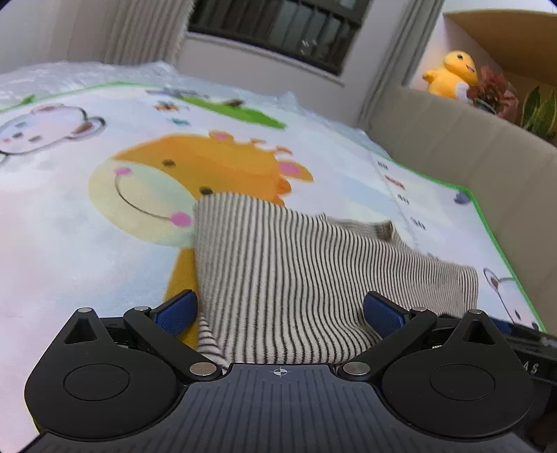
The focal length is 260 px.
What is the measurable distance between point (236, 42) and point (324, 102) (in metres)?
0.852

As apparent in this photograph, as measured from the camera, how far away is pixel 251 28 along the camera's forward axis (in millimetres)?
1601

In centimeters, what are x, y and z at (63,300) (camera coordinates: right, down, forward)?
(-12.3, 4.0, 10.5)

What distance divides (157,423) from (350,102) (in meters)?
2.196

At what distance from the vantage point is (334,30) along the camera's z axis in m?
1.640

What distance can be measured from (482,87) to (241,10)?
1831 mm

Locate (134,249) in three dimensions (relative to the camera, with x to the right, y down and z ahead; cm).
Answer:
(-9.9, 1.3, 15.8)

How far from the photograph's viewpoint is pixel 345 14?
149.1 centimetres

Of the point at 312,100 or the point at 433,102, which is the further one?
the point at 312,100

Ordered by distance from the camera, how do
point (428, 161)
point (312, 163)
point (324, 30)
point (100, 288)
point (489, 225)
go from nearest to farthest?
point (100, 288), point (312, 163), point (489, 225), point (428, 161), point (324, 30)

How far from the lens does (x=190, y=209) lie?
214mm

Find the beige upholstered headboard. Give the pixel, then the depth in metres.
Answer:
(453, 139), 0.659 metres

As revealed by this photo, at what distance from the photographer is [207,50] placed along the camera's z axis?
62.71 inches

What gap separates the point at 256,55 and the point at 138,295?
2054mm

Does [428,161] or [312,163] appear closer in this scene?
[312,163]

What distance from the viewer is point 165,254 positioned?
0.166m

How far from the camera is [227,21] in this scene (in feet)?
5.112

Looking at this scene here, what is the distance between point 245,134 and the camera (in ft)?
1.397
